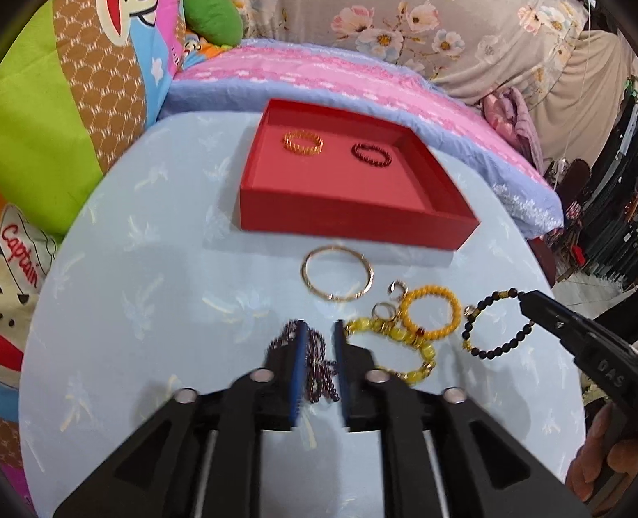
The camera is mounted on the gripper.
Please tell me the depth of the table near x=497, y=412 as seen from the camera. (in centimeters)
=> 15.9 centimeters
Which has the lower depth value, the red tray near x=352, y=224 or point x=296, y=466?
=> Point x=296, y=466
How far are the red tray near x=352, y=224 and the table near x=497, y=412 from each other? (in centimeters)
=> 23.0 centimeters
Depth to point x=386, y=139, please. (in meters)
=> 0.391 meters
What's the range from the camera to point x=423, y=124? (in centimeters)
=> 47.1 centimeters
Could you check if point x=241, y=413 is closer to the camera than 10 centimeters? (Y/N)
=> Y
